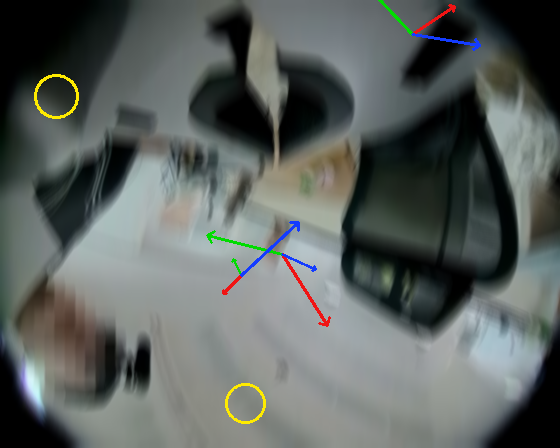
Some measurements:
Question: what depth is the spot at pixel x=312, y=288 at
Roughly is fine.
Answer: 4.8 meters.

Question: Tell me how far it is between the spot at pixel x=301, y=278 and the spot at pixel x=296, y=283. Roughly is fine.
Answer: 0.3 meters.

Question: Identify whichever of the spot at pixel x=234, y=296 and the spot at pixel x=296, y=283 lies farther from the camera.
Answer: The spot at pixel x=296, y=283.

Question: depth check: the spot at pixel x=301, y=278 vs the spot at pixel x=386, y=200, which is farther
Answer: The spot at pixel x=301, y=278.

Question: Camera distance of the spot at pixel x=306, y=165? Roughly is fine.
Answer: 0.6 meters.

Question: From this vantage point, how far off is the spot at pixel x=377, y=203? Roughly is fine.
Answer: 0.4 meters.

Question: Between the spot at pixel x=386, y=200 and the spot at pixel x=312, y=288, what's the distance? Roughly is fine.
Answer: 5.2 meters.

